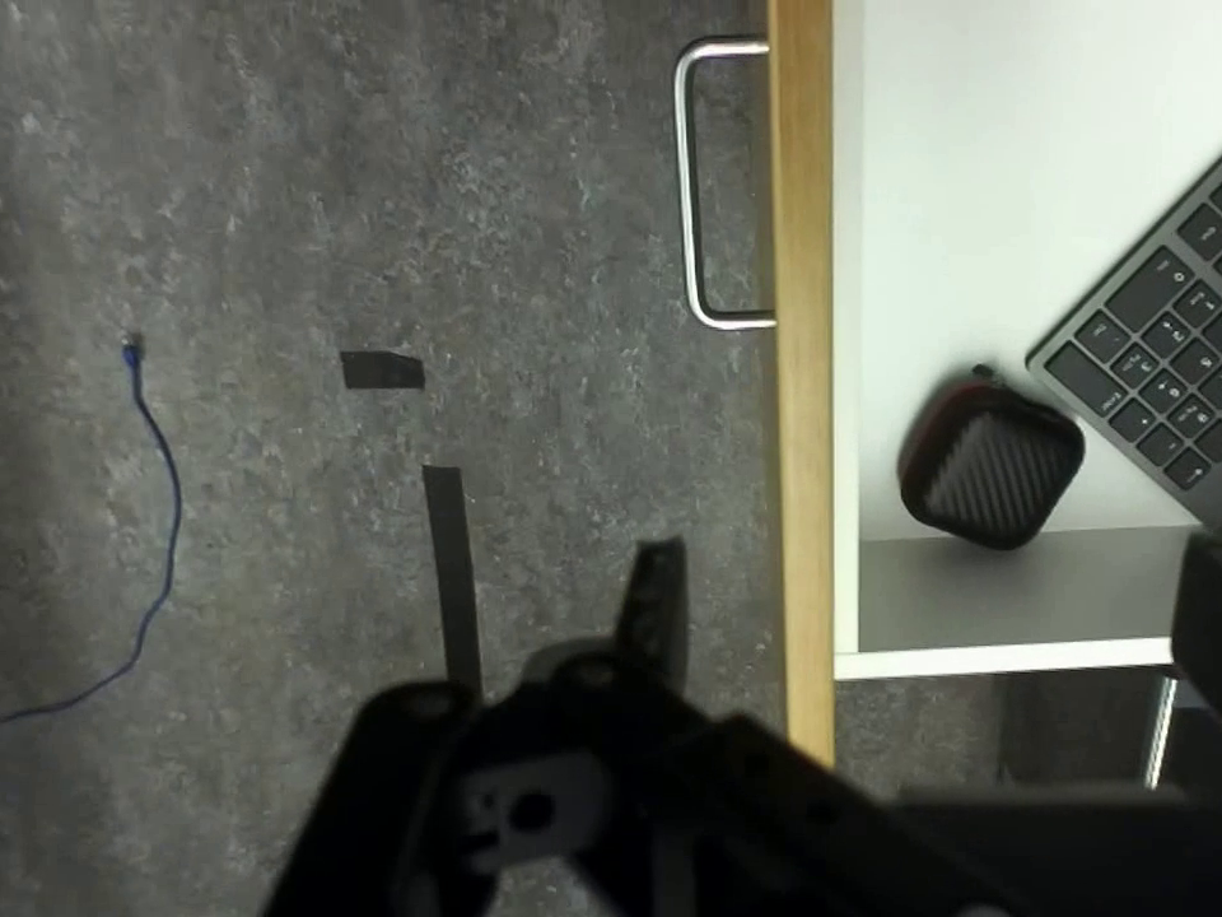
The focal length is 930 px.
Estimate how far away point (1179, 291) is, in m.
0.406
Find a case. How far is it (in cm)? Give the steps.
Location: (994, 465)
Edge pixels: (914, 418), (1054, 507)
Span in the image = sqrt((1054 - 914)**2 + (507 - 418)**2) = 166 px
Physical span ~ 7.4 cm
Depth = focal length * physical span / span in the image = 930 * 7.4 / 166 = 41.5 cm
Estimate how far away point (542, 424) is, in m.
1.225
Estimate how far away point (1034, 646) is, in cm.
37.9
